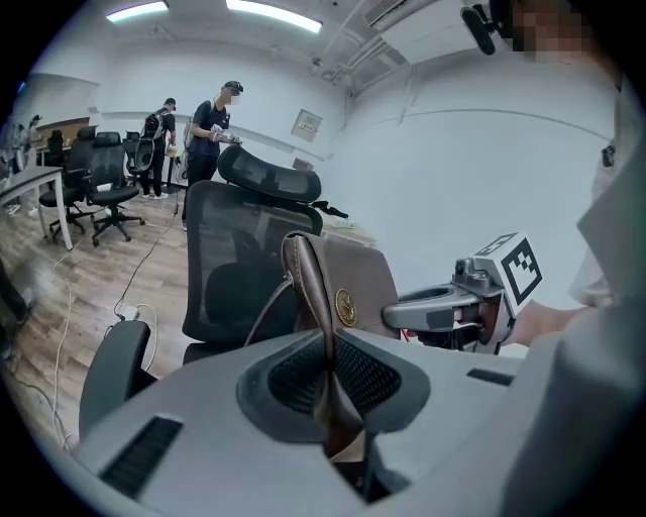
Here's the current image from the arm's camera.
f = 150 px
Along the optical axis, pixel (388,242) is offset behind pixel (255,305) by 73 centimeters.
